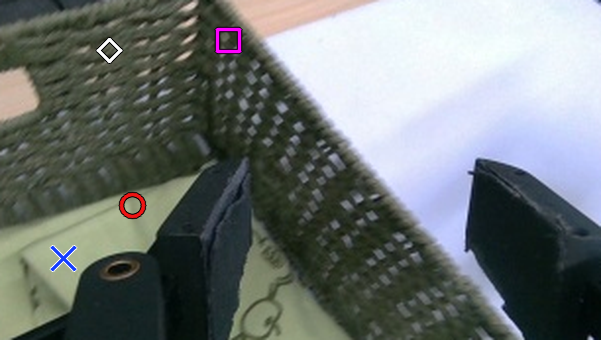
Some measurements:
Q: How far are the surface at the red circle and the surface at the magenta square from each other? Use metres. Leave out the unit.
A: 0.104
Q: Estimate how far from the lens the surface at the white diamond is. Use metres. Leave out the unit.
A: 0.213
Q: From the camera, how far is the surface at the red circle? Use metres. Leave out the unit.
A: 0.240
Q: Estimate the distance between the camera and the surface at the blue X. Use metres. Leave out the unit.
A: 0.224
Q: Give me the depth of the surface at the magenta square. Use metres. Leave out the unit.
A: 0.220
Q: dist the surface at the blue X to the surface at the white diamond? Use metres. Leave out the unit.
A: 0.108
